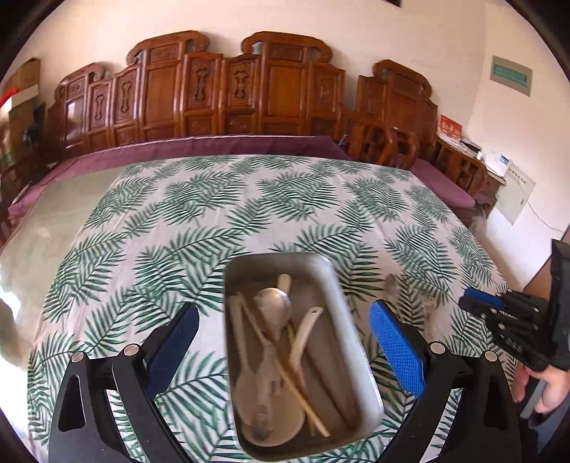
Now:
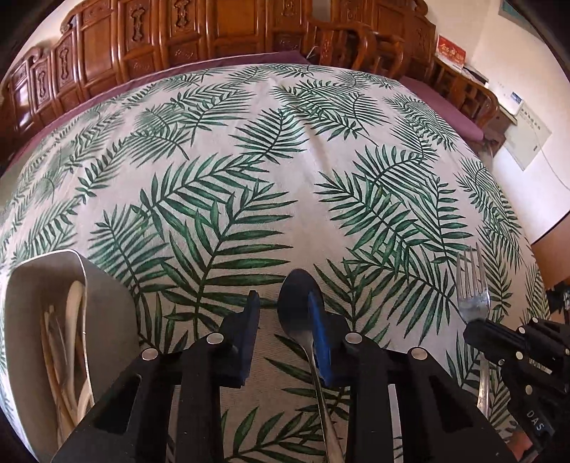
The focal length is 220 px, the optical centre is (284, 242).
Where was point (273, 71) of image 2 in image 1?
[336, 167]
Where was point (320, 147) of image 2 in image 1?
[380, 226]
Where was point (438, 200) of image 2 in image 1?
[437, 251]
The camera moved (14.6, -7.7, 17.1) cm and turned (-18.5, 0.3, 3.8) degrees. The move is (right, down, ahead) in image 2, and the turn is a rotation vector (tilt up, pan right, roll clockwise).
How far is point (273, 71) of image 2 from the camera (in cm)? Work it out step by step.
Match in image 1: (336, 167)
Lens distortion: too large to triangulate
Depth ≈ 32.0 cm
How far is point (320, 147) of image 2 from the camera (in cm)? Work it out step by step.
Match in image 1: (380, 226)
Lens distortion: too large to triangulate
Depth ≈ 20.8 cm
